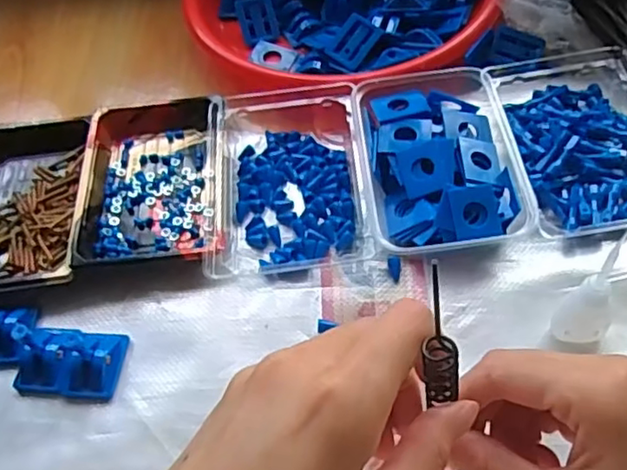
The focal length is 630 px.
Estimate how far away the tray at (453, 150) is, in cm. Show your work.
Edge pixels: (426, 73), (456, 250)
Physical span: about 13.6 cm
Span in pixels = sqrt((456 - 426)^2 + (250 - 73)^2) = 180 px
Distance from the camera = focal length * physical span / span in pixels = 630 * 13.6 / 180 = 47.6 cm
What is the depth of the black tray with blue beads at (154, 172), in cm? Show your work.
Edge pixels: (149, 105), (149, 259)
Physical span: about 12.0 cm
Span in pixels = 259 - 105 = 154 px
Distance from the camera = focal length * physical span / span in pixels = 630 * 12.0 / 154 = 49.1 cm
